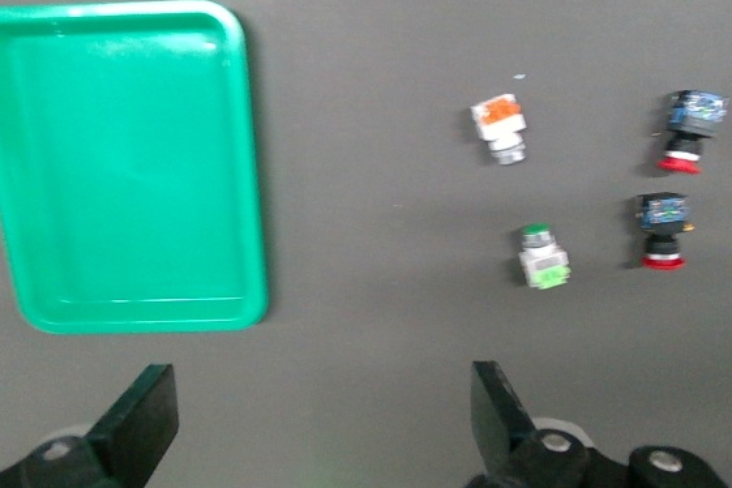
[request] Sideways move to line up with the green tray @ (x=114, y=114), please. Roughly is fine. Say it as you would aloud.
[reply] Left by two hundred thirty-seven millimetres.
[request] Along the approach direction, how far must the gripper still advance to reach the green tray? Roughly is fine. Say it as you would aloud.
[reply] Three hundred fifty-eight millimetres.
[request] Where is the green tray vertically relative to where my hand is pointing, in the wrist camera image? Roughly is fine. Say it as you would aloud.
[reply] Up by one hundred twenty-four millimetres.
